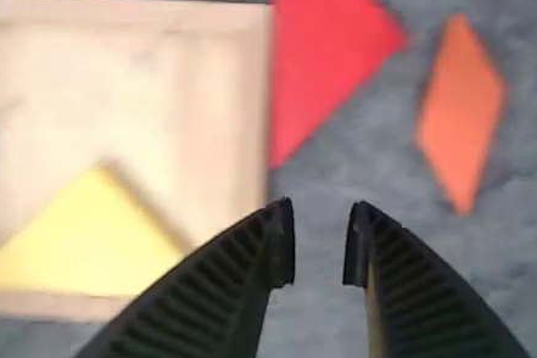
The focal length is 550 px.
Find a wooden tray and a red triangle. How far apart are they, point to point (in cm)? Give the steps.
Wooden tray: at (62, 87), depth ≈ 22.1 cm
Red triangle: at (336, 33), depth ≈ 21.3 cm
Difference in the image plane ≈ 11.1 cm
Depth difference = 22.1 - 21.3 = 0.8 cm
Straight-line distance = √(difference in the image plane² + depth difference²) = √(11.1² + 0.8²) = 11.1 cm
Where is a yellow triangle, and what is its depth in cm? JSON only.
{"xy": [93, 242], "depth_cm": 22.2}
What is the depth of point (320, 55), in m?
0.214
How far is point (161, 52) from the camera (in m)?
0.217
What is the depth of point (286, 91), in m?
0.216
